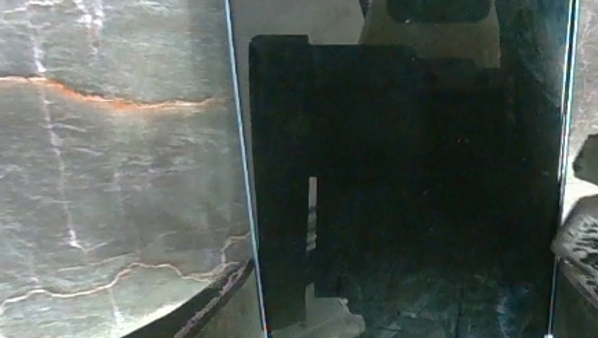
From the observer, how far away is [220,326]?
0.11m

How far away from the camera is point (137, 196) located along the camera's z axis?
0.14 metres

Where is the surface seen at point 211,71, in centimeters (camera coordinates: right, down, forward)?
(-1.8, -2.1, 13.7)

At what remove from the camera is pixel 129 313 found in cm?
14.8

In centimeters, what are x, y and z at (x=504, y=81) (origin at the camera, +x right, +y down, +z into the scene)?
(4.4, -1.9, 12.3)

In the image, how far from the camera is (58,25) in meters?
0.12

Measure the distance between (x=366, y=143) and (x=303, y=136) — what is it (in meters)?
0.01

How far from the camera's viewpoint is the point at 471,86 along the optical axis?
0.12 metres

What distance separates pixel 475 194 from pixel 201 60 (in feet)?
0.22

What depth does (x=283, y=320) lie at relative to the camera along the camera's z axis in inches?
5.65

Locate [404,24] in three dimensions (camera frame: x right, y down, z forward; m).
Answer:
(0.022, -0.030, 0.124)

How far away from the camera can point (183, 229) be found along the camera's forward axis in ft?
0.48

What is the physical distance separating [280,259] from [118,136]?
0.04 metres

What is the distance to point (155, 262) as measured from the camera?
147 millimetres

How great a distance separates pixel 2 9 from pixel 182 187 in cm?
4.8

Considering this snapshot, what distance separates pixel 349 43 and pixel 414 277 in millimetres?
55

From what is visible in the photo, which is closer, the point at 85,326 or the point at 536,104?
the point at 536,104

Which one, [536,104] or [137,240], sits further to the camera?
[137,240]

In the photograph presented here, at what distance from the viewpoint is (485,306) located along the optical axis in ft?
0.45

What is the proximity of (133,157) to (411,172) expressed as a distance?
0.06 m
